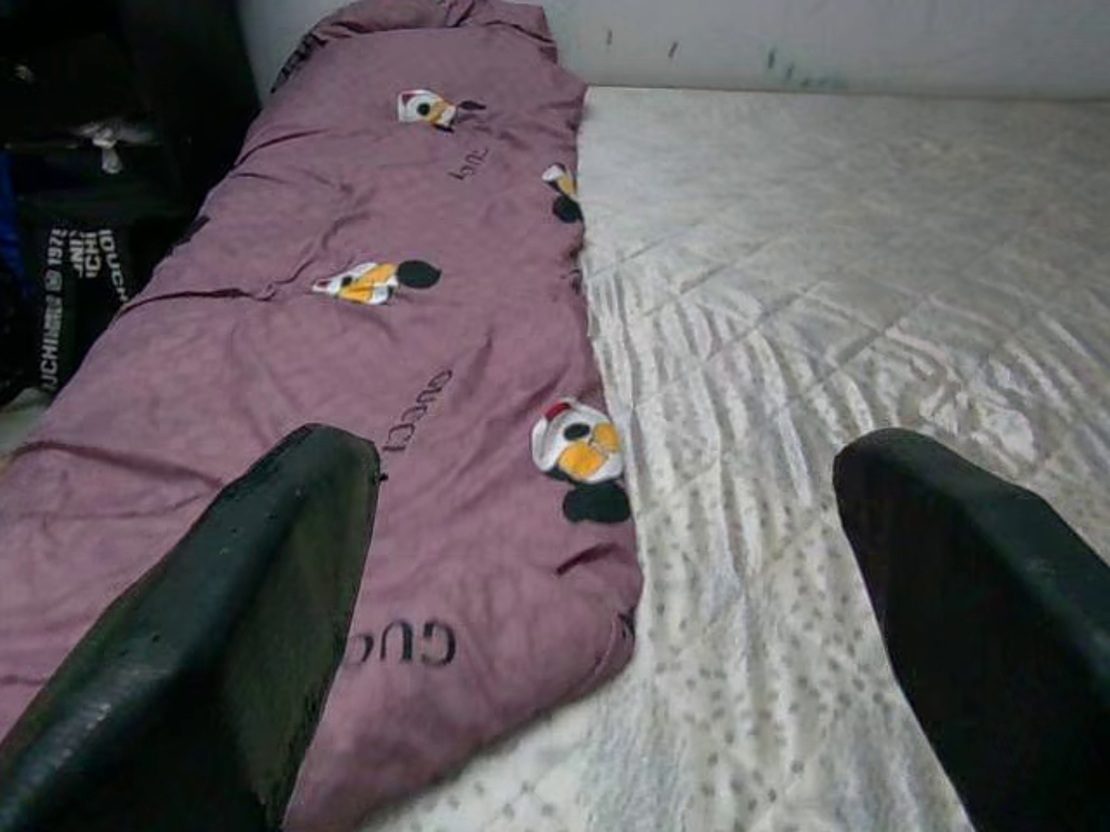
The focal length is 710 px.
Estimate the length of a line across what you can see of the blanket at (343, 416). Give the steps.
Real size ≈ 49.0 cm
Edge pixels: (44, 416), (607, 416)
Size in pixels = 607 - 44 = 563 px
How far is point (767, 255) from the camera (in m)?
0.863
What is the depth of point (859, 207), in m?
0.972
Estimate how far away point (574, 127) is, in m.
1.123
